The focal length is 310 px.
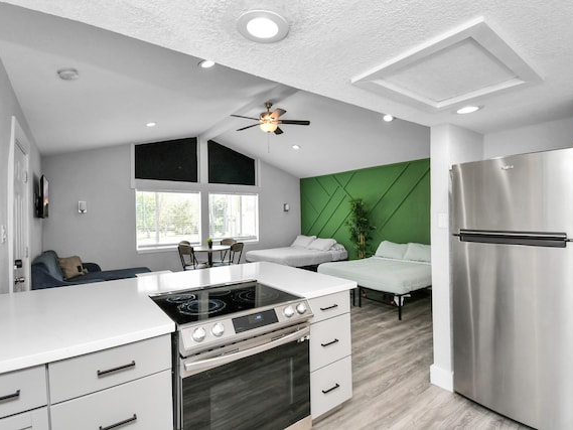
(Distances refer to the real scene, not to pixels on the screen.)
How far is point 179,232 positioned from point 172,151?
1.76m

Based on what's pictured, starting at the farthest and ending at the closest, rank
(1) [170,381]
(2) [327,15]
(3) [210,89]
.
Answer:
(3) [210,89]
(1) [170,381]
(2) [327,15]

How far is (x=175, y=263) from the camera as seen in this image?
672 centimetres

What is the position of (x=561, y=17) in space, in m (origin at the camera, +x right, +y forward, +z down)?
(1.08, 1.25, -0.77)

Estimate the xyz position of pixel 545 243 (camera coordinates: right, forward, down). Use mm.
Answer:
(1601, 1978, 174)

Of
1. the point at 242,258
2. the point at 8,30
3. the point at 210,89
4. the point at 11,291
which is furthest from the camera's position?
the point at 242,258

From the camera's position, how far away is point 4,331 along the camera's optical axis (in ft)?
4.14

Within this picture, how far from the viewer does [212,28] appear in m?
1.25

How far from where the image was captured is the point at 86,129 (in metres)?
4.16

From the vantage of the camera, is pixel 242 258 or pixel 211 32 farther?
pixel 242 258

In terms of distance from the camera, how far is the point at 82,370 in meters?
1.19

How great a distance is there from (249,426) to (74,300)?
1.18 metres

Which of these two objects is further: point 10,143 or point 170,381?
point 10,143

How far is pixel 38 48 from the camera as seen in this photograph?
2.00 m

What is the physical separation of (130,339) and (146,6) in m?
1.27

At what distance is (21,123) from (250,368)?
3015 mm

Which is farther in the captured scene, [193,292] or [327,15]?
[193,292]

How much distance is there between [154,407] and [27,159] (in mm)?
2980

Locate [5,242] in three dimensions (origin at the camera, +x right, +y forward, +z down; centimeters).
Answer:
(-183, 200, 18)

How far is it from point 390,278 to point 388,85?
3.02 metres

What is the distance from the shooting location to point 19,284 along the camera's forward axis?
264cm

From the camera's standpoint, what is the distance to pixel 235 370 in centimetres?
157

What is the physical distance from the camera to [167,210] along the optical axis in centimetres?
674
